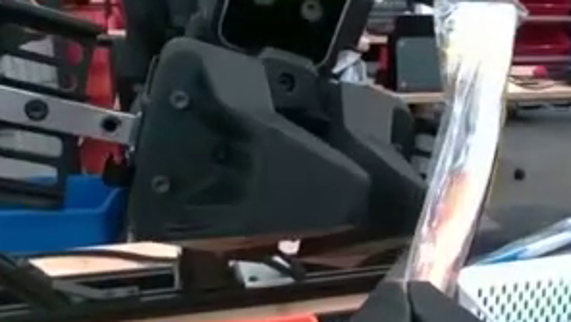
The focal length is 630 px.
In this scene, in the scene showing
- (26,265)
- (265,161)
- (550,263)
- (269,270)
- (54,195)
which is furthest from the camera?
(269,270)

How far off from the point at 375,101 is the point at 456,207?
0.276 ft

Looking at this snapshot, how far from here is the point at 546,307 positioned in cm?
50.1

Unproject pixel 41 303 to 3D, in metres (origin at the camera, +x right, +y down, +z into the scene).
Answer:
(-0.217, 0.129, 0.572)

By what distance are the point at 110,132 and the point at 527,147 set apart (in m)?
4.373

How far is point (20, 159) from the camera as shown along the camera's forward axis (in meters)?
0.194

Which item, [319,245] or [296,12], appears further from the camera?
[296,12]

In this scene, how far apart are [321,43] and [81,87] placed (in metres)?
0.084

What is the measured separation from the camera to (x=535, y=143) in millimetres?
4309

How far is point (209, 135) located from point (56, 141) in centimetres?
5.4

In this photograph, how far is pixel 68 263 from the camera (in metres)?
0.702

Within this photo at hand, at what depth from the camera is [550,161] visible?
388.2 cm

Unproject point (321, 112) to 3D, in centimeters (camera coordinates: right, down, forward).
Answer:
(1.2, -1.5, 20.6)

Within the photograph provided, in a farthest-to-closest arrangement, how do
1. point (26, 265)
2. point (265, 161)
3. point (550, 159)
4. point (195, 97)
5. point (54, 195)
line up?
point (550, 159) → point (26, 265) → point (54, 195) → point (195, 97) → point (265, 161)

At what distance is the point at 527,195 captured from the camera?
3.281m

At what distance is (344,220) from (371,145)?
3.7 cm

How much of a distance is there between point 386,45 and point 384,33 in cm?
9.7

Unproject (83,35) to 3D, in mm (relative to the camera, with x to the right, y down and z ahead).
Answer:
(-60, -37, 196)

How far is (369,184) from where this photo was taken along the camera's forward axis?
14.5cm

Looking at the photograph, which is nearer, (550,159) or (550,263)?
(550,263)

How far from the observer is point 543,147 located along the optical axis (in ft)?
13.740

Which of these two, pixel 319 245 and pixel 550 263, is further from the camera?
pixel 550 263

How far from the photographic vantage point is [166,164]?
0.178 m
